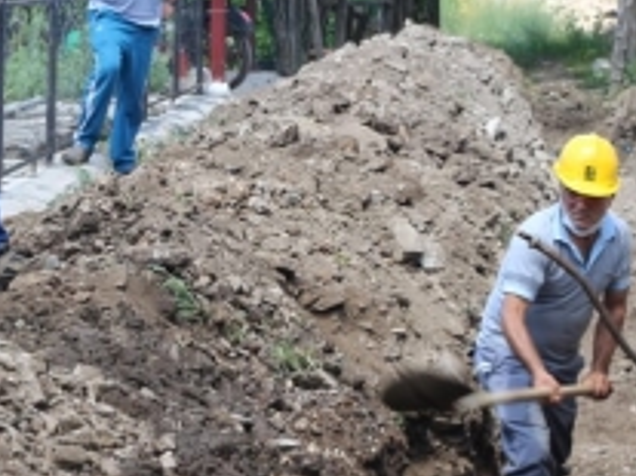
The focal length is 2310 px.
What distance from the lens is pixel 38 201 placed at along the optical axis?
1325cm

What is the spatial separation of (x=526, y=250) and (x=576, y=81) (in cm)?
2019

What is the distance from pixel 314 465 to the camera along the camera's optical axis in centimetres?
781

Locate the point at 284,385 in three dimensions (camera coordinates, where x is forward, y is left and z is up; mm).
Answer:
(8593, 126, -548)

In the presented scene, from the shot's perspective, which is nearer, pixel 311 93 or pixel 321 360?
pixel 321 360

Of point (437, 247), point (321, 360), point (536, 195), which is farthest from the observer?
point (536, 195)

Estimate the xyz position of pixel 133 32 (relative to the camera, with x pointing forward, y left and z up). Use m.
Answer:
(13.48, 1.08, 1.20)

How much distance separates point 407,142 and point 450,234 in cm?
199

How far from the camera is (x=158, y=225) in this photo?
986cm

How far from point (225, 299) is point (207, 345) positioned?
622 millimetres

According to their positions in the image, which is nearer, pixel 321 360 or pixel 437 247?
pixel 321 360

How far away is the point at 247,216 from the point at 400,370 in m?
1.93

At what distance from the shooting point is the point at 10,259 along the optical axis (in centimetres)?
936

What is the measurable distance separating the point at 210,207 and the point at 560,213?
303cm

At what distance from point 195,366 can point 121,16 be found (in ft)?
18.3

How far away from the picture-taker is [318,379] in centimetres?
888

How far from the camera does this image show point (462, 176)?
14.4 metres

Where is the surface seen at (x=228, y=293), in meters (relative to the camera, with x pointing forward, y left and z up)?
(9.24, 0.36, -0.22)

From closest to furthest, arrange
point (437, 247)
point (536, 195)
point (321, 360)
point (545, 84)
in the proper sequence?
point (321, 360), point (437, 247), point (536, 195), point (545, 84)

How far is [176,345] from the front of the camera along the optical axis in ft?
27.1

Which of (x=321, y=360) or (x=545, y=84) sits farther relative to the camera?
(x=545, y=84)

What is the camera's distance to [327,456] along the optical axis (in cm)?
794

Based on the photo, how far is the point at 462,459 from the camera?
9415 millimetres
